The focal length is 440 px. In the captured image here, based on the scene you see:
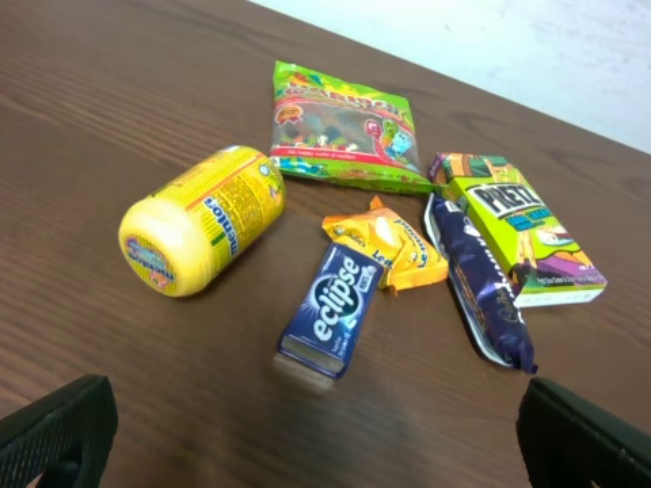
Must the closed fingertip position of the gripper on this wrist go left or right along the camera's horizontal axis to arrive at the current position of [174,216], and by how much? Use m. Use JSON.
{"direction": "left", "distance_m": 0.072}

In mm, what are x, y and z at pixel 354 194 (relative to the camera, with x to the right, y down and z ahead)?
(23, -40, 358)

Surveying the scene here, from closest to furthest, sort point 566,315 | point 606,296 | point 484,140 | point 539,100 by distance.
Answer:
point 566,315, point 606,296, point 484,140, point 539,100

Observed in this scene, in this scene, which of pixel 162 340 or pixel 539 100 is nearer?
pixel 162 340

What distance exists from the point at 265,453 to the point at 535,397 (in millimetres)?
155

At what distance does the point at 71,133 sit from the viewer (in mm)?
319

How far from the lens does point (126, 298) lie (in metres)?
0.243

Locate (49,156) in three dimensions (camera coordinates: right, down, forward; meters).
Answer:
(-0.191, -0.061, 0.298)

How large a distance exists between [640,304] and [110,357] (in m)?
0.393

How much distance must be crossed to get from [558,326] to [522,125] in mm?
302

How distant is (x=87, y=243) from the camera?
0.852 feet

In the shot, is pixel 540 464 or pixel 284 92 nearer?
pixel 540 464

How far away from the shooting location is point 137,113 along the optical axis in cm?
35.5

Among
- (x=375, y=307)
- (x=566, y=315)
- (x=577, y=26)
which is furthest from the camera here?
(x=577, y=26)

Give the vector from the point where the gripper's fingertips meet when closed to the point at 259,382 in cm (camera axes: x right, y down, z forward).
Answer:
(-3.1, 4.0, 13.6)

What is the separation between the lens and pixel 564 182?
1.527 feet

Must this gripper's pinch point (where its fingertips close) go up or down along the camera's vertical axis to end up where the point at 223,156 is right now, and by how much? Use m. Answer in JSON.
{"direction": "up", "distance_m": 0.086}

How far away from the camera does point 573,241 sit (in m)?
0.337

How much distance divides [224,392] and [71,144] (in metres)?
0.217

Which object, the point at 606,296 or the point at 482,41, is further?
the point at 482,41

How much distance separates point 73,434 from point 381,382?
194 millimetres

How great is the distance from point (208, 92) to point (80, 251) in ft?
0.681

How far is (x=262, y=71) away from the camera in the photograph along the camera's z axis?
0.454 metres

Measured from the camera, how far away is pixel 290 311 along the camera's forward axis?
0.877 feet

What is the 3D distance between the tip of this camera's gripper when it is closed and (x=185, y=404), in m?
0.143

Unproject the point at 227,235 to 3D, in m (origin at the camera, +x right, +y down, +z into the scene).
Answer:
(-0.053, -0.005, 0.234)

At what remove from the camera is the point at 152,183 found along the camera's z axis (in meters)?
0.307
